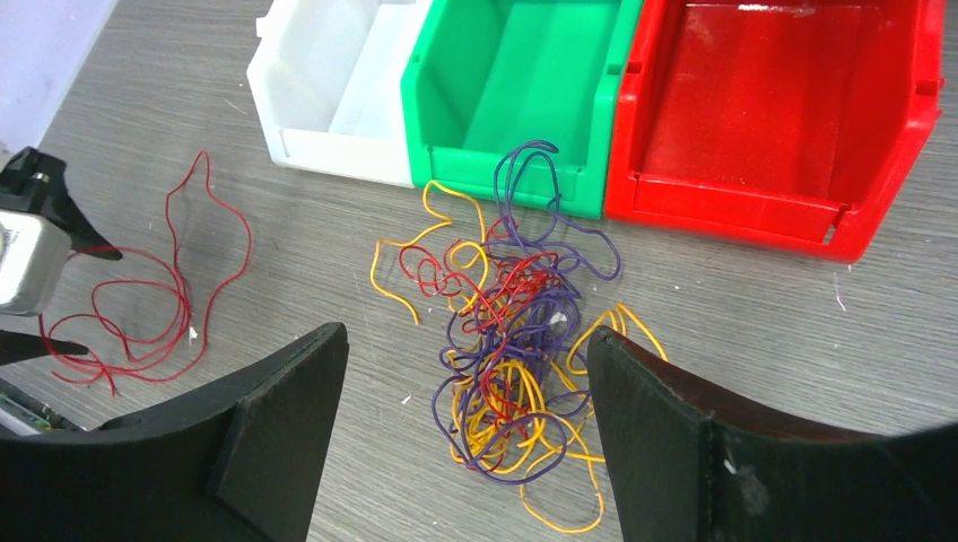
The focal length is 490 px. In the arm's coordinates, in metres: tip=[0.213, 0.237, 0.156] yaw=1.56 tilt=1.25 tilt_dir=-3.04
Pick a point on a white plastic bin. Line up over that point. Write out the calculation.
White plastic bin: pixel (330, 57)
Spot straight below the gripper: (543, 388)
Error right in the picture ≈ -0.147 m
Error up in the picture ≈ 0.254 m
Picture right, in the arm's axes = (cos(yaw), sin(yaw)) = (cos(1.56), sin(1.56)) = (0.011, 1.000)
Picture up, in the arm's axes = (-sin(yaw), cos(yaw)) = (-1.000, 0.011)
Move = error right · picture right + error up · picture up = -0.147 · (0.011, 1.000) + 0.254 · (-1.000, 0.011) = (-0.256, -0.144) m
Target = tip + move = (0.213, 0.237) + (-0.256, -0.144) = (-0.043, 0.093) m
Distance to move = √((-0.256)² + (-0.144)²) = 0.294 m
Lined up to begin with (within 0.02 m)? 0.294 ≥ 0.02, so no
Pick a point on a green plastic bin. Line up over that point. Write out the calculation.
Green plastic bin: pixel (516, 61)
Spot straight below the gripper: (543, 388)
Error right in the picture ≈ -0.007 m
Error up in the picture ≈ 0.231 m
Picture right, in the arm's axes = (cos(yaw), sin(yaw)) = (cos(1.56), sin(1.56)) = (0.011, 1.000)
Picture up, in the arm's axes = (-sin(yaw), cos(yaw)) = (-1.000, 0.011)
Move = error right · picture right + error up · picture up = -0.007 · (0.011, 1.000) + 0.231 · (-1.000, 0.011) = (-0.231, -0.004) m
Target = tip + move = (0.213, 0.237) + (-0.231, -0.004) = (-0.018, 0.233) m
Distance to move = √((-0.231)² + (-0.004)²) = 0.231 m
Lined up to begin with (within 0.02 m)? 0.231 ≥ 0.02, so no
